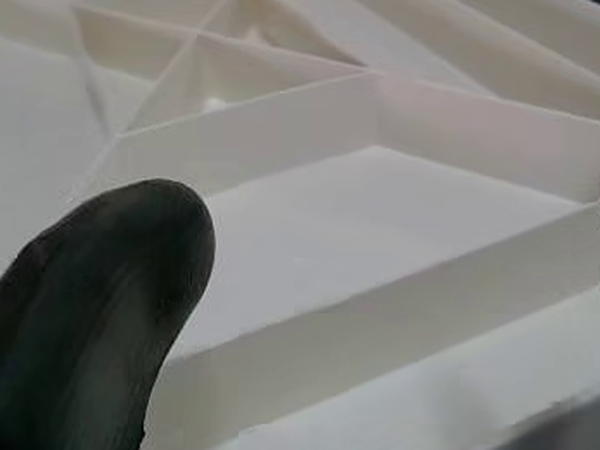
How distant is the point at (443, 12) from the point at (457, 350)? I need it in centimeters. Answer in JSON.
=> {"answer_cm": 21.1}
Let me know the depth of the point at (524, 12). I need it in centimeters. Answer in JSON.
=> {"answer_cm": 33.8}
I want to know how far the point at (443, 12) is from the camera. I need it in centimeters. Answer in JSON.
=> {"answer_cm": 34.2}
Depth estimate for the point at (336, 314), please. I need it in centimeters. Answer in JSON.
=> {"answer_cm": 17.0}
Which of these is closer to the viewer: the point at (436, 186) or the point at (68, 90)? Answer in JSON.
=> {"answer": "point at (436, 186)"}
